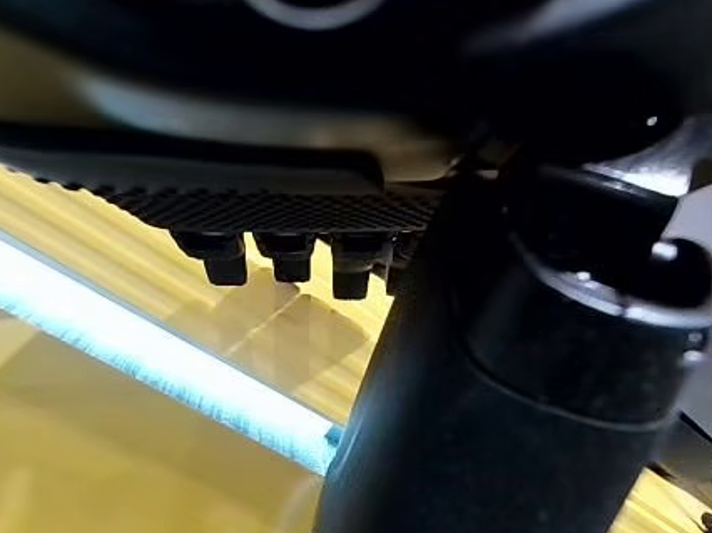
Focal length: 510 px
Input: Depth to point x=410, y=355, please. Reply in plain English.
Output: Looking through the camera, point x=410, y=355 is about 6.7 cm away.
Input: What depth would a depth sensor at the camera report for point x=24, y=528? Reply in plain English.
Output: The depth at point x=24, y=528 is 42.8 cm.
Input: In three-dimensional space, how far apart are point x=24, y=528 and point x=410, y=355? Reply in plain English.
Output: The estimated distance from point x=410, y=355 to point x=24, y=528 is 52.9 cm.
